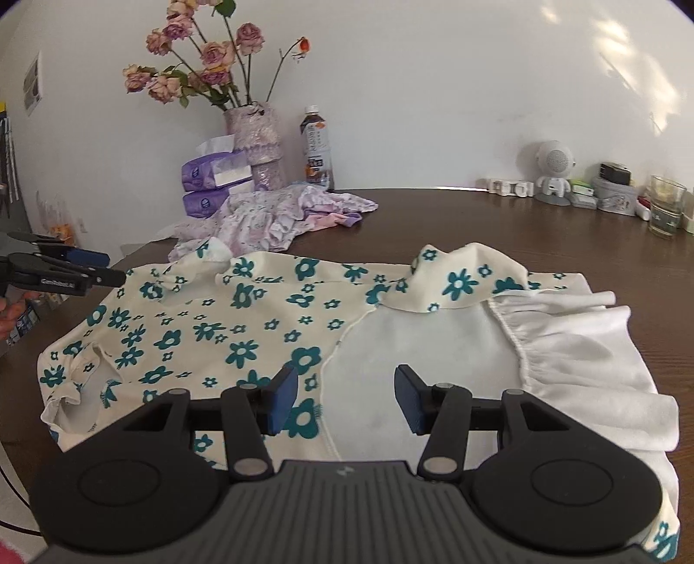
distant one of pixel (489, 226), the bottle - The bottle.
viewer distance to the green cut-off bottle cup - Not in view.
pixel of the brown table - (476, 225)
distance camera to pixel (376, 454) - 17cm.
